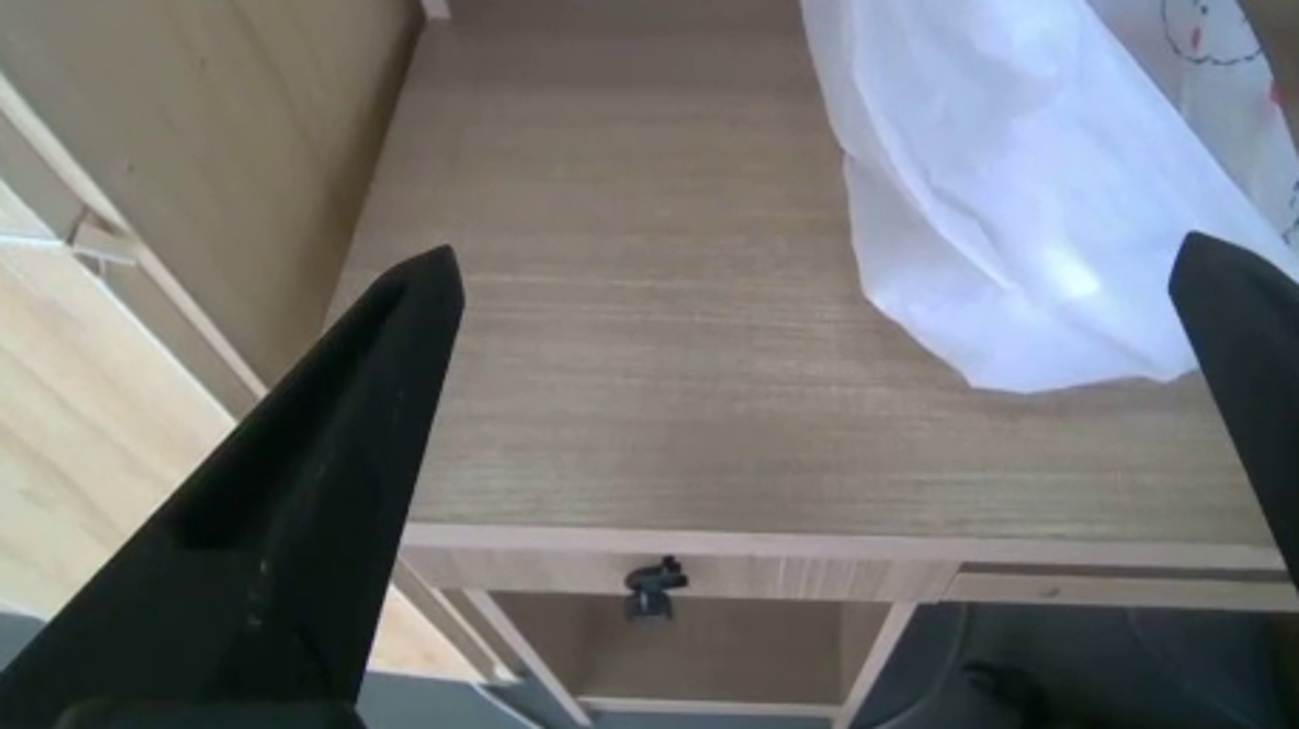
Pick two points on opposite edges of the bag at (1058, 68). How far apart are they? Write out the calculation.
Real size ≈ 22.4 cm
Edge pixels: (842, 147), (1234, 4)
Apparent size = √((1234 - 842)² + (147 - 4)²) = 417 px
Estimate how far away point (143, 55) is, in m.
0.369
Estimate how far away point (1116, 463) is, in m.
0.426
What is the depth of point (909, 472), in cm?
42.3
